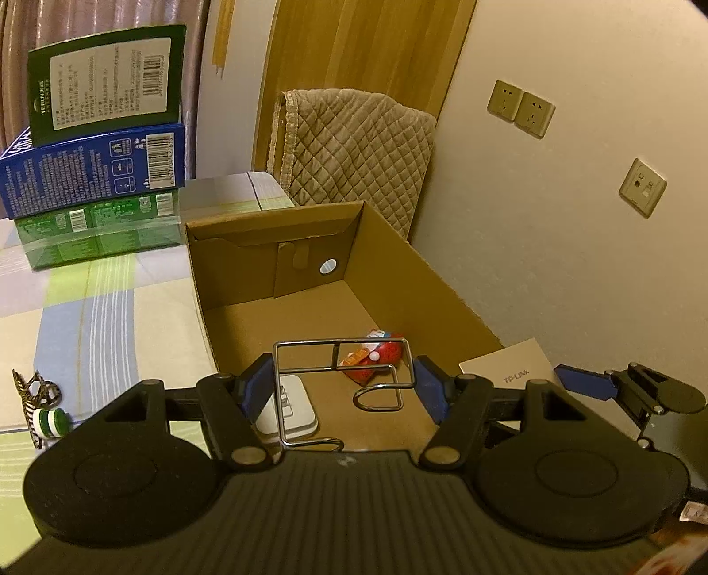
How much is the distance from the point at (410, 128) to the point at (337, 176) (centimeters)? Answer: Straight line: 21.9cm.
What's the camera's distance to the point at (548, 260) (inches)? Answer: Around 26.0in.
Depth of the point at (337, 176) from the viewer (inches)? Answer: Approximately 27.1in.
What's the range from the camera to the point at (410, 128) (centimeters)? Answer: The camera is 71.1cm from the point at (410, 128).
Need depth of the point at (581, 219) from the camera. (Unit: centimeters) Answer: The depth is 56.7cm.
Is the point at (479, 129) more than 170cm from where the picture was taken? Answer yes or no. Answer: No.
